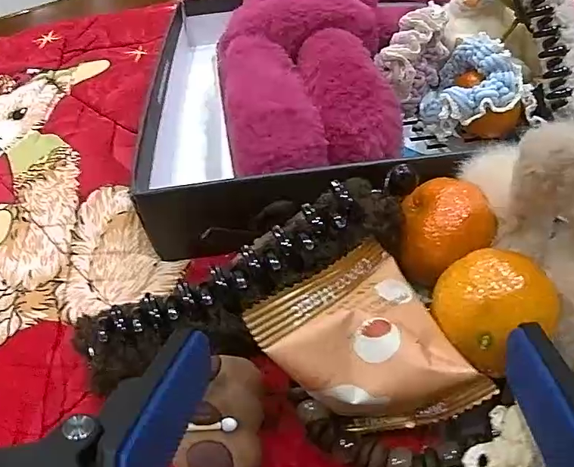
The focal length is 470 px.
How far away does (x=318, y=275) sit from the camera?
13.4cm

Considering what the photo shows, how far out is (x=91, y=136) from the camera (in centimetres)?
26.0

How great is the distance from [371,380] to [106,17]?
16.97 inches

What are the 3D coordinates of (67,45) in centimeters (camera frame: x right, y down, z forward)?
(-20.5, -16.4, 36.6)

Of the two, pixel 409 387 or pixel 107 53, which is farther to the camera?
pixel 107 53

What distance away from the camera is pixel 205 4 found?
31.1cm

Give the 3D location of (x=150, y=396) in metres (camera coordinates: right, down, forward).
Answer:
(-0.028, 0.033, 0.088)

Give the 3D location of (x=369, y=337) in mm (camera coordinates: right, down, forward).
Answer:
(21, 27, 119)

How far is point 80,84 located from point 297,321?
27.9 centimetres

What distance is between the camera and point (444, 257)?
0.15 metres

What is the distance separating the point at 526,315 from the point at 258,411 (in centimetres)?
8.1

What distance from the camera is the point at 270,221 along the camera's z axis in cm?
17.4

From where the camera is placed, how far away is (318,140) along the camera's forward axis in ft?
0.58

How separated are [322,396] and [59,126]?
0.803ft

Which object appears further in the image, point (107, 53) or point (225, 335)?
point (107, 53)

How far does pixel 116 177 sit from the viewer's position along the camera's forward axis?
0.761 ft

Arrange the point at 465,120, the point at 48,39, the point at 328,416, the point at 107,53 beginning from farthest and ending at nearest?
the point at 48,39 → the point at 107,53 → the point at 465,120 → the point at 328,416

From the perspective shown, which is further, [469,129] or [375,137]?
[469,129]

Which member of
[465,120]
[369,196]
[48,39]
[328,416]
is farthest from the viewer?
[48,39]

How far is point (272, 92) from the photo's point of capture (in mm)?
187

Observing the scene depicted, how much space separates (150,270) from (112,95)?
0.530 ft

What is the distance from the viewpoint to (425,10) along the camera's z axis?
211 mm

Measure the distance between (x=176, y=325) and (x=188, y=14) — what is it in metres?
0.26
